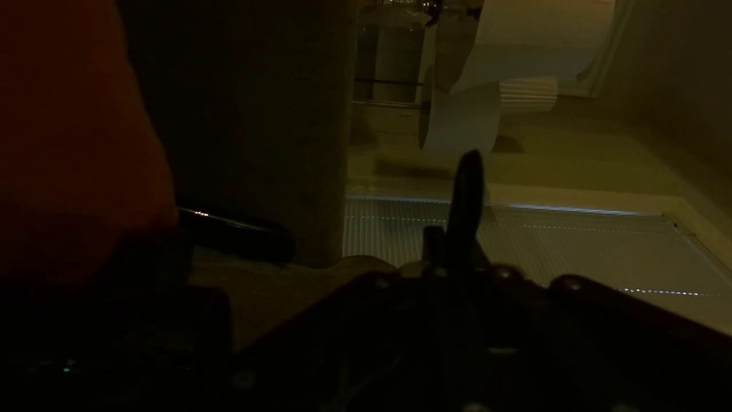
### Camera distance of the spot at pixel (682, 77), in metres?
Around 2.154 metres.

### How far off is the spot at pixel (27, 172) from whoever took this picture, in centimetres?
Around 17.1 centimetres.

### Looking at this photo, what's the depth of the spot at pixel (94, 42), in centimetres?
Around 21.5 centimetres.

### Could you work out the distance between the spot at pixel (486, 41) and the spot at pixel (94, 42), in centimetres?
Around 95.9 centimetres.

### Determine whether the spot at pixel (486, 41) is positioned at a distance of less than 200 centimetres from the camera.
Yep.

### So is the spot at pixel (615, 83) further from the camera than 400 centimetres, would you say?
Nope.

